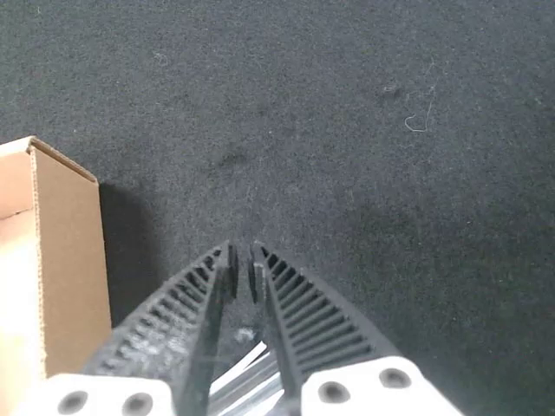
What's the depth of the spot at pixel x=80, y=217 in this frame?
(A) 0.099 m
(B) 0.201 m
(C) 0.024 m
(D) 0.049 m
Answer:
(B) 0.201 m
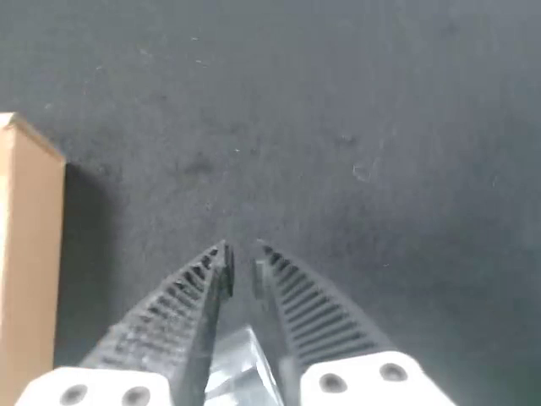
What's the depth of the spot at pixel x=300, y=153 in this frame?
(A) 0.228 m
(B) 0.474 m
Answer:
(A) 0.228 m
